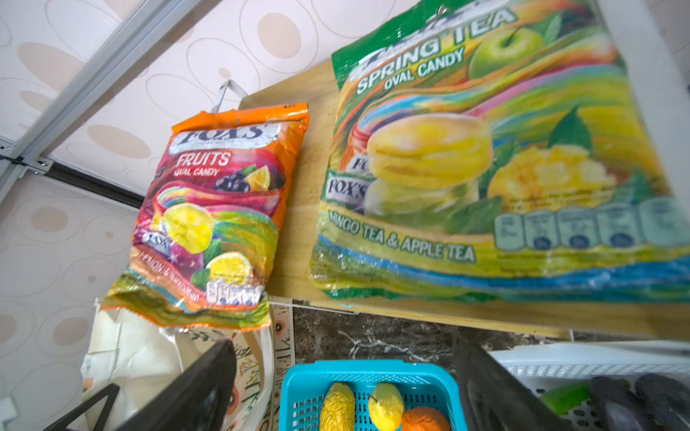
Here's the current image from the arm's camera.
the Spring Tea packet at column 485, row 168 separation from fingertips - 8.6 cm.
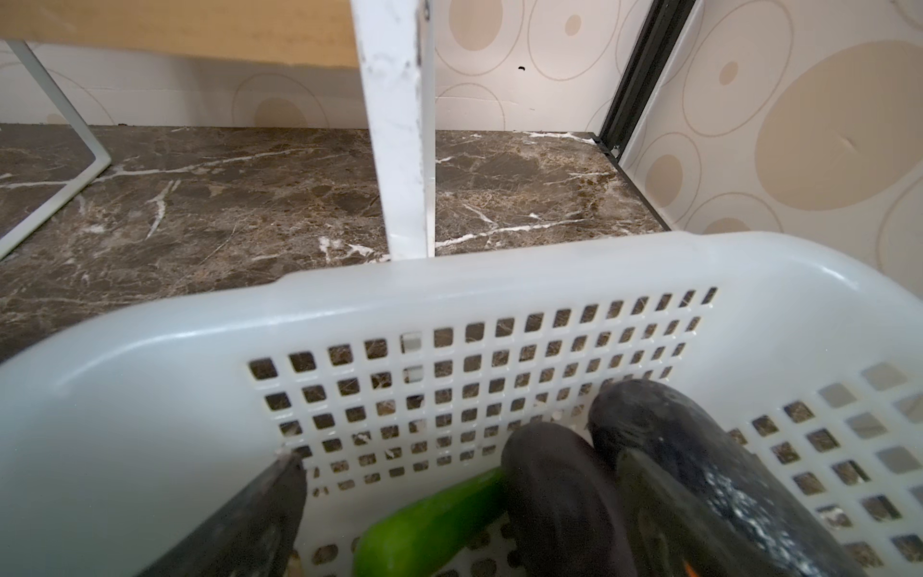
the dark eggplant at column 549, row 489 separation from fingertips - 3.7 cm.
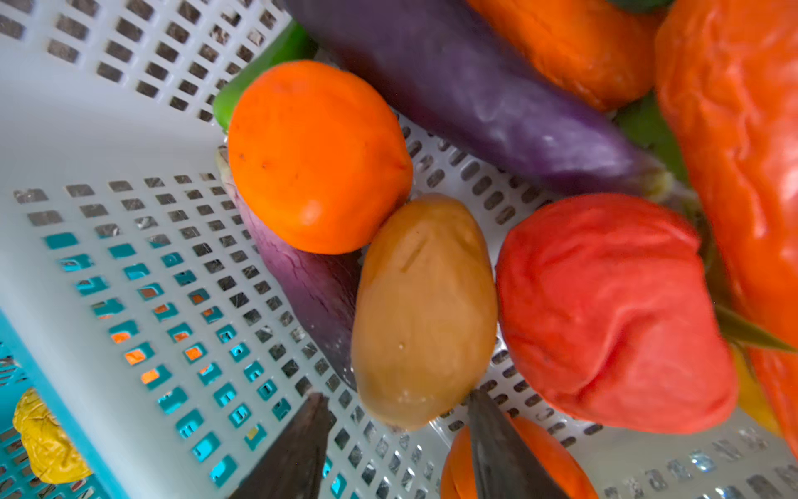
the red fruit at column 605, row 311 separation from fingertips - 6.9 cm.
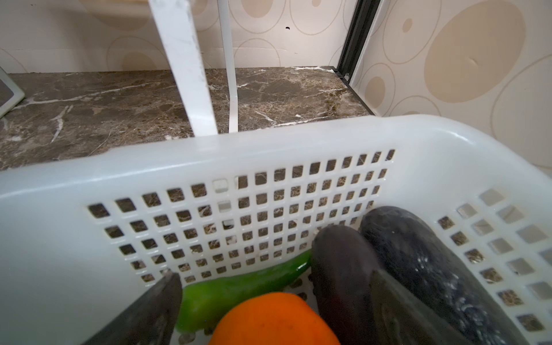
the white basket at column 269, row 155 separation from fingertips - 5.8 cm.
